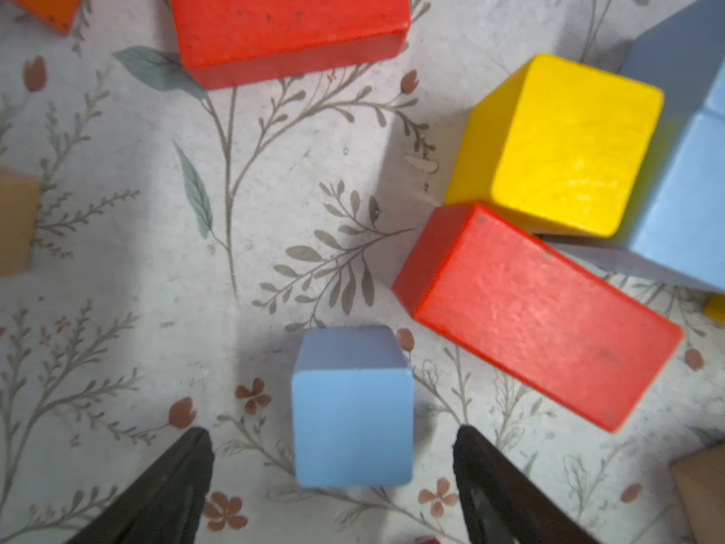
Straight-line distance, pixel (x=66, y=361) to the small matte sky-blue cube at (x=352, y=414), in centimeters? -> 9.3cm
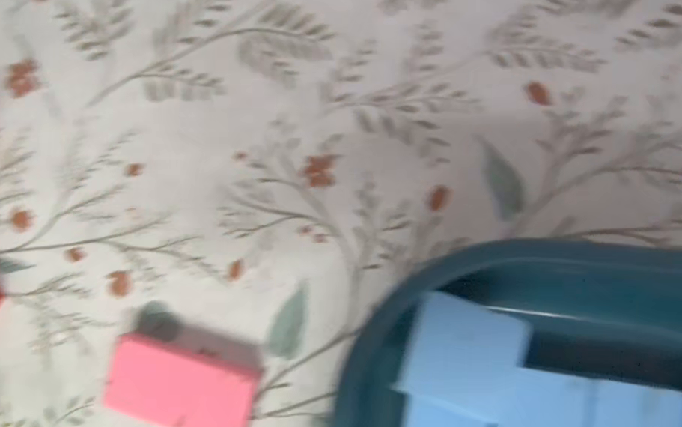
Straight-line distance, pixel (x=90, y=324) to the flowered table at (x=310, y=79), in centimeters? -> 13.6cm
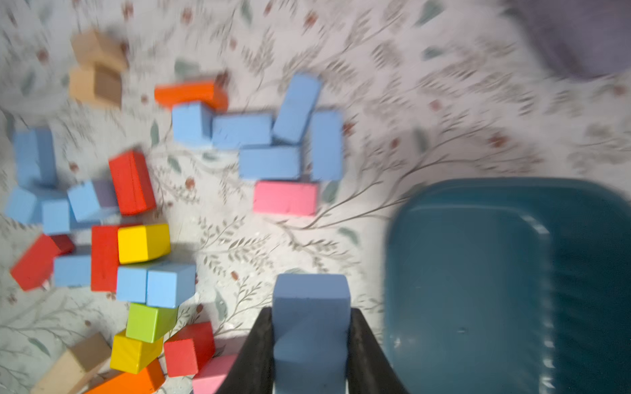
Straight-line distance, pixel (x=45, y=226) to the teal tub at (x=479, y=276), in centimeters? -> 42.0cm
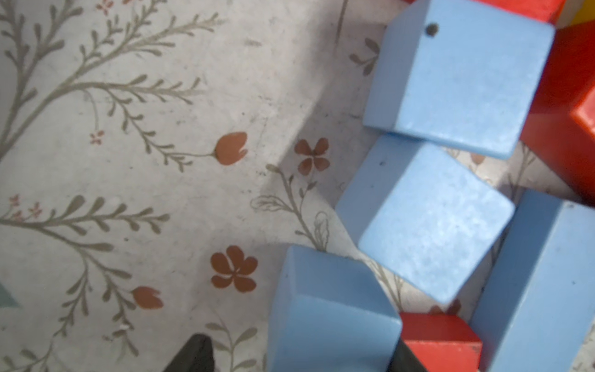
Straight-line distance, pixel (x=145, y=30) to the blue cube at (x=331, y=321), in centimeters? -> 9.9cm
